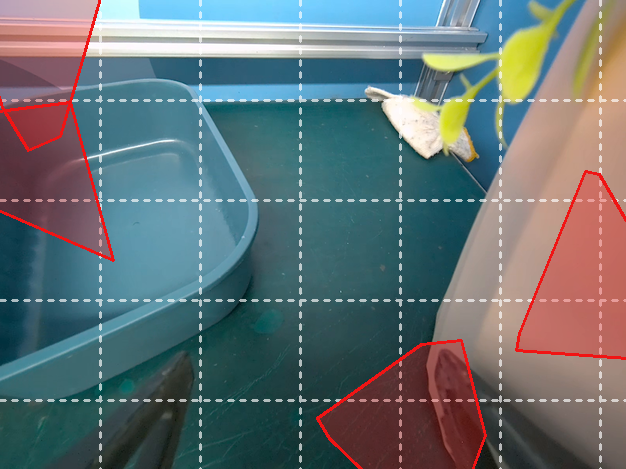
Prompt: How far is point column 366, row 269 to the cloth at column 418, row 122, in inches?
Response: 8.9 inches

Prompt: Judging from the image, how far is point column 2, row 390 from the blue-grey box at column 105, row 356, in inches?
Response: 1.4 inches

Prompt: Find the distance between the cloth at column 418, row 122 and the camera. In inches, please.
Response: 13.5 inches

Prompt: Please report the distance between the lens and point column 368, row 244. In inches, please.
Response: 9.3 inches

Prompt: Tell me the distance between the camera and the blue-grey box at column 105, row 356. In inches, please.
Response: 5.3 inches

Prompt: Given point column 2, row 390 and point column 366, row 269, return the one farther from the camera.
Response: point column 366, row 269

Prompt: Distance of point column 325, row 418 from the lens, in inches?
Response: 6.0 inches

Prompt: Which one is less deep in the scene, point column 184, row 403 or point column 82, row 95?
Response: point column 184, row 403

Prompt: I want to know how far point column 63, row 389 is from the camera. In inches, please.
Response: 5.4 inches

